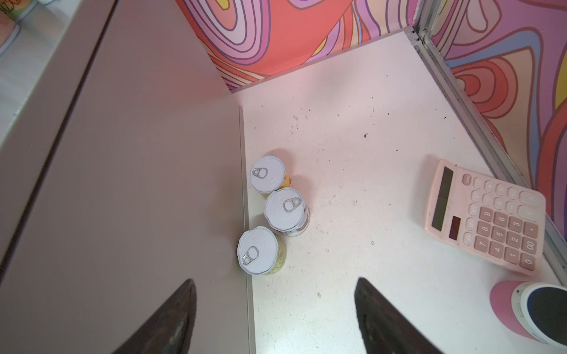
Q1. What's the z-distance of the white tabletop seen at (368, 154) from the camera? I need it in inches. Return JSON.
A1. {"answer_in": 16.0}

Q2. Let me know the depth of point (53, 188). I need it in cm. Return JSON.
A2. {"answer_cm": 12.8}

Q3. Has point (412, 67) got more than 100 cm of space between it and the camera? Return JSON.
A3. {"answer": false}

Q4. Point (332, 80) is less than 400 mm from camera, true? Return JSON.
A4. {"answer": false}

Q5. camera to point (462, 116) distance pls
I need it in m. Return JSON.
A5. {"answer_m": 0.387}

